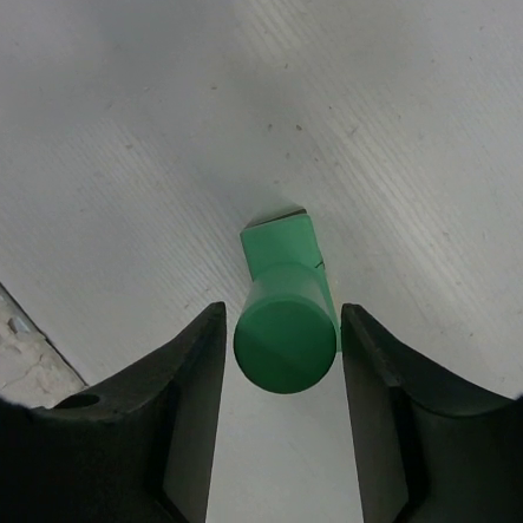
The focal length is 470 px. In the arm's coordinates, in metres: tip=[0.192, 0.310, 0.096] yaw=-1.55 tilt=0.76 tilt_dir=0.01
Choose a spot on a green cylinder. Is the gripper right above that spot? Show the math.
Green cylinder: at (286, 334)
Going straight down, the gripper lands at: (287, 302)
Offset right in the picture ≈ 0.000 m
Offset up in the picture ≈ -0.003 m
Picture right, in the arm's axes = (cos(yaw), sin(yaw)) = (cos(-1.55), sin(-1.55)) = (0.021, -1.000)
Picture up, in the arm's axes = (-sin(yaw), cos(yaw)) = (1.000, 0.021)
Move = offset right × picture right + offset up × picture up = 0.000 × (0.021, -1.000) + (-0.003) × (1.000, 0.021) = (-0.003, 0.000) m
Goal = tip + move = (0.192, 0.310) + (-0.003, 0.000) = (0.189, 0.310) m
Length of the move = √((-0.003)² + 0.000²) = 0.003 m
Lined up (within 0.02 m)? 0.003 < 0.02, so yes
